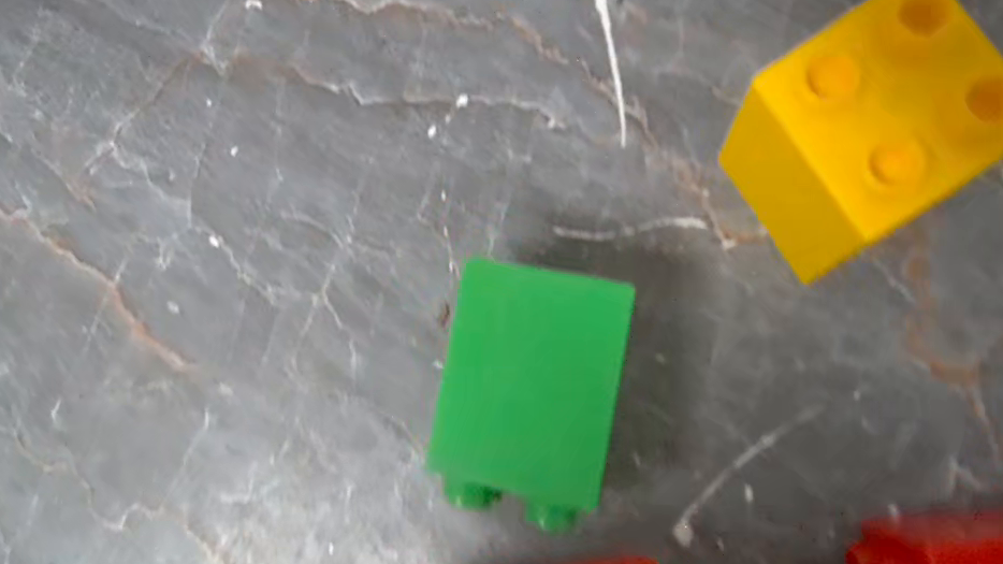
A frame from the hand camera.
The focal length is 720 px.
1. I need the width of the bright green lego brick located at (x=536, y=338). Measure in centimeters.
3.1 centimeters.
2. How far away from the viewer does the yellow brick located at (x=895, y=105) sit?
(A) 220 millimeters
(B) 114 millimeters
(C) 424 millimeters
B
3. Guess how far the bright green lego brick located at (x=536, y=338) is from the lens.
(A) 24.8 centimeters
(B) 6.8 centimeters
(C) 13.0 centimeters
C
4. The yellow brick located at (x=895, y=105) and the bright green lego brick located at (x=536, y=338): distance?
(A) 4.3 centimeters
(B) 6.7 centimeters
B
